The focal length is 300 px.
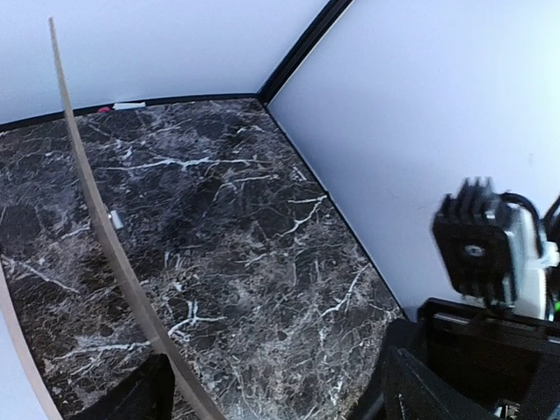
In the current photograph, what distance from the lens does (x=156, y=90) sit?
0.519 metres

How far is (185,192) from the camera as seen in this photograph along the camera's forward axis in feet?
1.496

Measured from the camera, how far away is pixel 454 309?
0.149 metres

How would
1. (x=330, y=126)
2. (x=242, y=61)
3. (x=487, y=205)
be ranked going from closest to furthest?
(x=487, y=205)
(x=242, y=61)
(x=330, y=126)

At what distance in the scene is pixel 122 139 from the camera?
43.5 centimetres

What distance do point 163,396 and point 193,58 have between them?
562 millimetres

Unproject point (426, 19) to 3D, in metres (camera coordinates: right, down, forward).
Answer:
(0.294, -0.377, 0.468)

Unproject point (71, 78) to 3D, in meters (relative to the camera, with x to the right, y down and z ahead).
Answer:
(-0.321, -0.205, 0.359)

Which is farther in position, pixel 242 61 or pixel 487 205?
pixel 242 61

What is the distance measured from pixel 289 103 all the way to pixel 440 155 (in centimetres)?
39.4

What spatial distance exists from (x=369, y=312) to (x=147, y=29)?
0.639 meters

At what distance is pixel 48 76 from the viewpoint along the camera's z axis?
1.066 feet

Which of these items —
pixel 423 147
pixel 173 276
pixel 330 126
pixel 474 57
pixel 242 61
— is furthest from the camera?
pixel 330 126

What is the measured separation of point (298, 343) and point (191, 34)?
54.2 centimetres

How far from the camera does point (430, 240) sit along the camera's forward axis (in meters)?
0.600

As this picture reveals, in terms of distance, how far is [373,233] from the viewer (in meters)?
0.682

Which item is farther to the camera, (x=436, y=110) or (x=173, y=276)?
(x=436, y=110)

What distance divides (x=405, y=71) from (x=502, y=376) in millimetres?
578

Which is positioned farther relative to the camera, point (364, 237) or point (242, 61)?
point (364, 237)

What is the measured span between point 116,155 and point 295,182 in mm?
353

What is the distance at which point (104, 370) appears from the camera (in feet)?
0.876

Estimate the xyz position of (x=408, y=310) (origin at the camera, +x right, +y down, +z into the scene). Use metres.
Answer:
(0.318, 0.247, 0.673)

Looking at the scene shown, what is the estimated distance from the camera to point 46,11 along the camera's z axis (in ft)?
0.795
